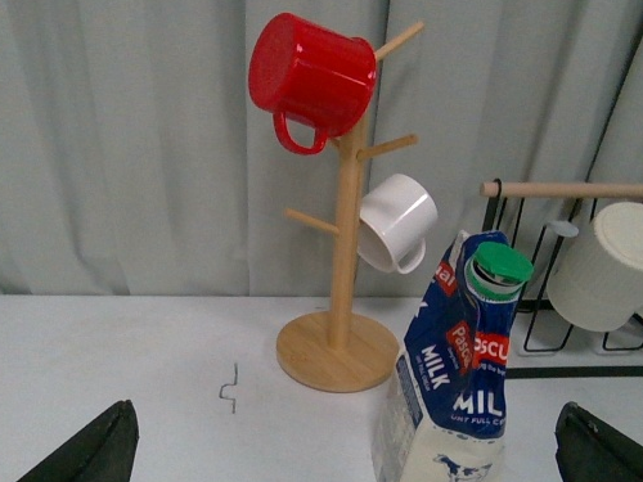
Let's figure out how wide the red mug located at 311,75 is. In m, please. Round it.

about 0.09 meters

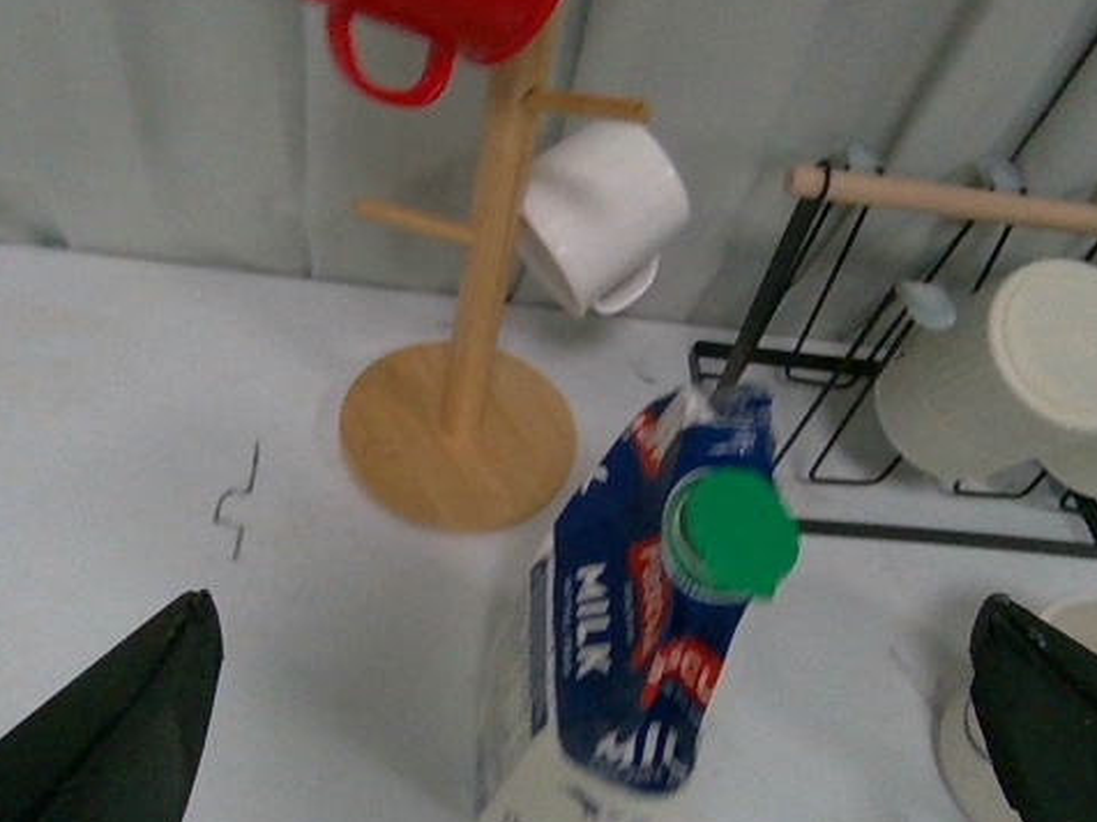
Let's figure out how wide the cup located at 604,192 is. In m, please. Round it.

about 0.08 meters

